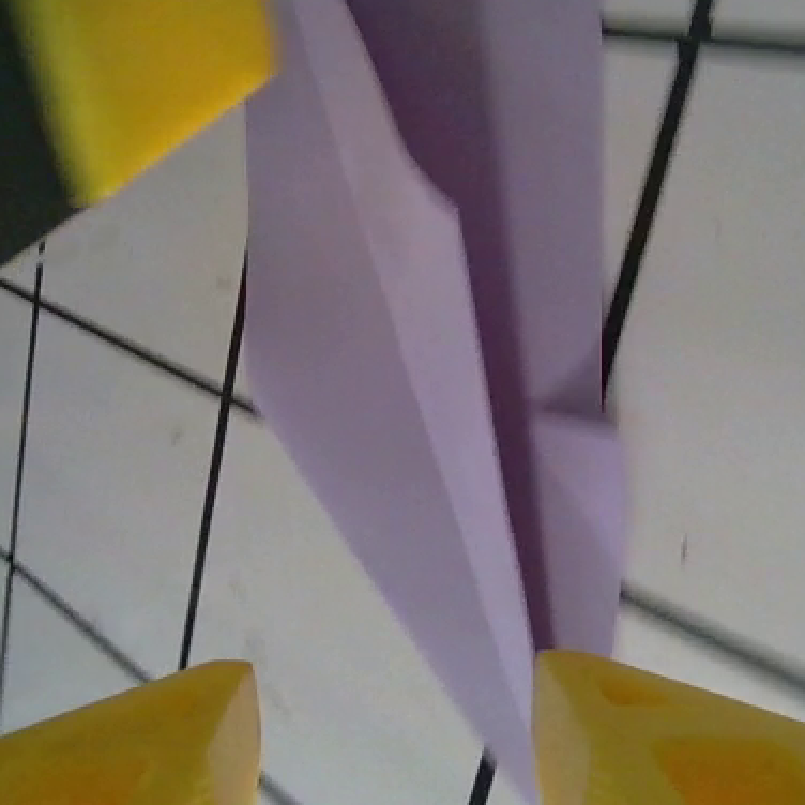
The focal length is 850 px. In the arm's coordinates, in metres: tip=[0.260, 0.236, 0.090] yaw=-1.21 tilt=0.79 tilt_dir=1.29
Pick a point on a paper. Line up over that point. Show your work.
Paper: at (422, 345)
Spot straight below the gripper: (665, 558)
Offset right in the picture ≈ -0.053 m
Offset up in the picture ≈ 0.041 m
Picture right, in the arm's axes = (cos(yaw), sin(yaw)) = (cos(-1.21), sin(-1.21)) = (0.353, -0.936)
Picture up, in the arm's axes = (-sin(yaw), cos(yaw)) = (0.936, 0.353)
Move = offset right * picture right + offset up * picture up = -0.053 * (0.353, -0.936) + 0.041 * (0.936, 0.353) = (0.020, 0.064) m
Goal = tip + move = (0.260, 0.236) + (0.020, 0.064) = (0.280, 0.300) m
Distance to move = sqrt(0.020^2 + 0.064^2) = 0.067 m
Already lined up (within 0.02 m)? 0.067 >= 0.02, so no
